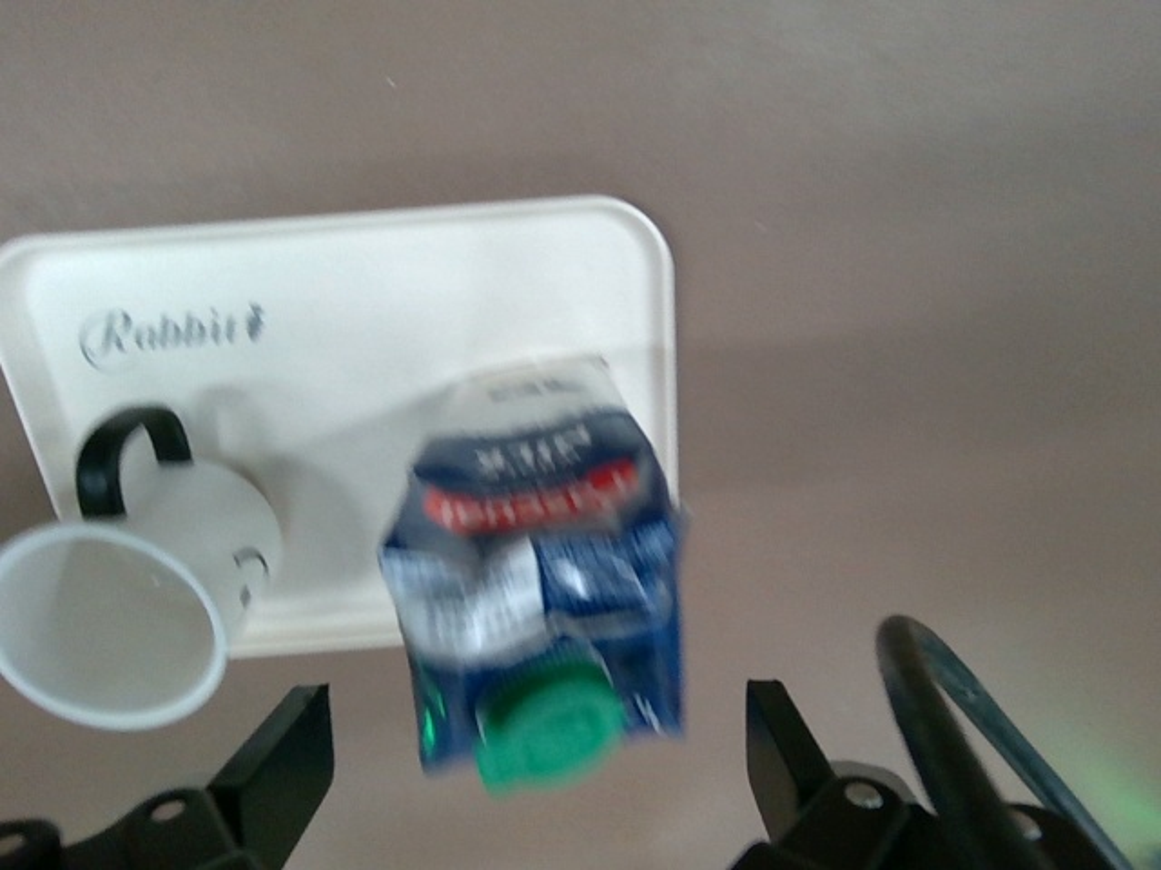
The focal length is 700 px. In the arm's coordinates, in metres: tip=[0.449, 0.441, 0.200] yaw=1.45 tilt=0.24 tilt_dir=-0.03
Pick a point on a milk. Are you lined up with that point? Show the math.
Milk: at (543, 591)
Going straight down, the gripper lands at: (538, 693)
Error right in the picture ≈ 0.002 m
Error up in the picture ≈ 0.028 m
Picture right, in the arm's axes = (cos(yaw), sin(yaw)) = (cos(1.45), sin(1.45)) = (0.121, 0.993)
Picture up, in the arm's axes = (-sin(yaw), cos(yaw)) = (-0.993, 0.121)
Move = error right × picture right + error up × picture up = 0.002 × (0.121, 0.993) + 0.028 × (-0.993, 0.121) = (-0.028, 0.005) m
New position = tip + move = (0.449, 0.441) + (-0.028, 0.005) = (0.421, 0.446) m
Length of the move = √((-0.028)² + 0.005²) = 0.028 m
Lined up (within 0.02 m)? 0.028 ≥ 0.02, so no
